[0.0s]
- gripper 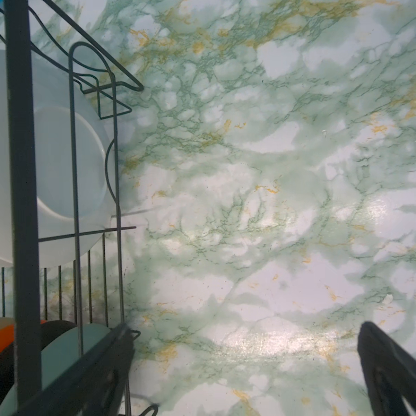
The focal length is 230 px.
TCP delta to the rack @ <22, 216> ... Left by 12.3 centimetres, up by 2.4 centimetres, forward by 5.0 centimetres.
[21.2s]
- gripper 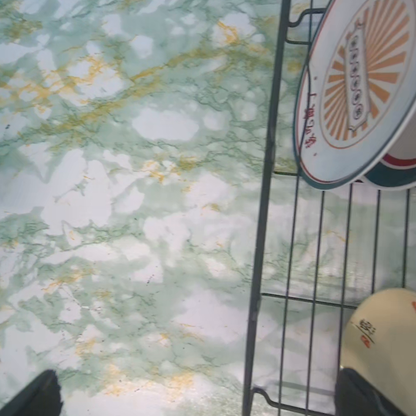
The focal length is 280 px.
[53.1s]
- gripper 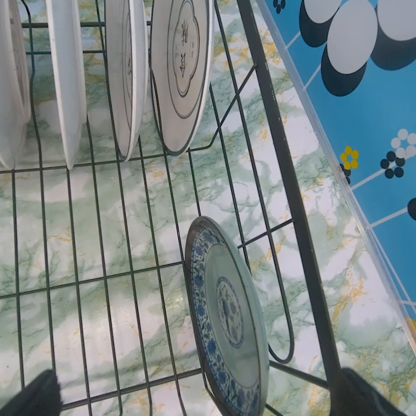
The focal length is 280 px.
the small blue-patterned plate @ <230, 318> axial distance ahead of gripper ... 9.4 centimetres.
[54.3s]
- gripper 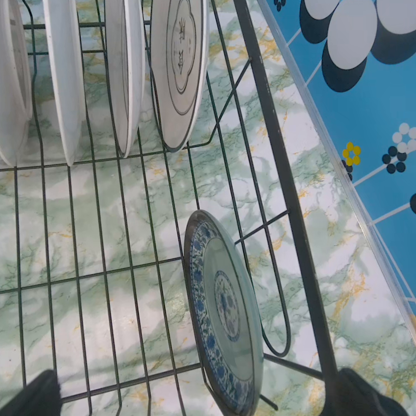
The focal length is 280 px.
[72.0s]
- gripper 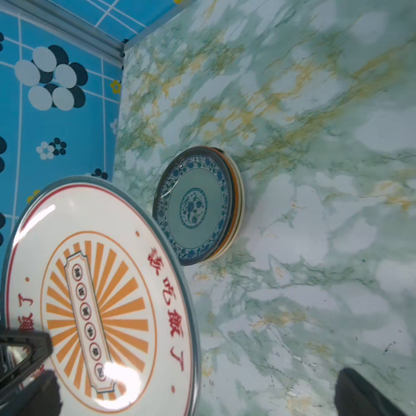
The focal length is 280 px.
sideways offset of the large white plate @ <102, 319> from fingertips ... Left by 5.6 centimetres.
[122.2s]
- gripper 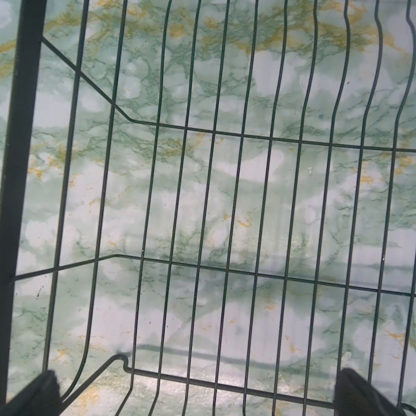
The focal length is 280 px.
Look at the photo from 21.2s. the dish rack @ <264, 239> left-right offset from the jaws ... Right by 8.1 centimetres.
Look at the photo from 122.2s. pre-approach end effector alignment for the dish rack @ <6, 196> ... Left by 9.0 centimetres, up by 3.8 centimetres.
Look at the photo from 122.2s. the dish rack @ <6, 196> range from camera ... 13.7 centimetres.
